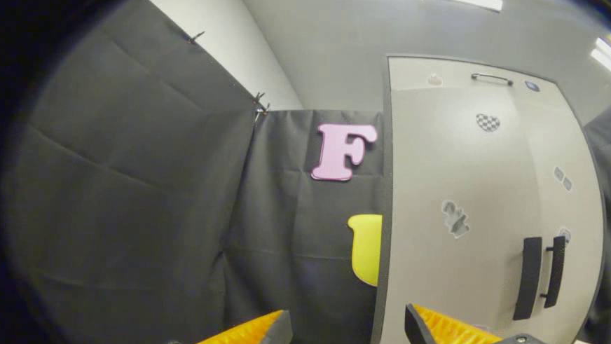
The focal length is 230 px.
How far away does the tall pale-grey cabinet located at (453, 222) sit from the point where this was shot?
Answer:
It's about 30.6 cm away.
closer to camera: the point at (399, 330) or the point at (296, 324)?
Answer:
The closer one is the point at (399, 330).
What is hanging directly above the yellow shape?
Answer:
A pink letter F
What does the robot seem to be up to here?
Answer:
It may be approaching the cabinet to open it, though the gripper isn't touching anything in view yet.
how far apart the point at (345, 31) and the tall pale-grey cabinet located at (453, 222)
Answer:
roughly 199.1 cm
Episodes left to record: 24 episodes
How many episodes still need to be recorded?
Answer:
24 episodes
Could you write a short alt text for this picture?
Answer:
A wide-angle view of a pale cabinet with dark handles beside black fabric decorated with a pink letter and a yellow shape.
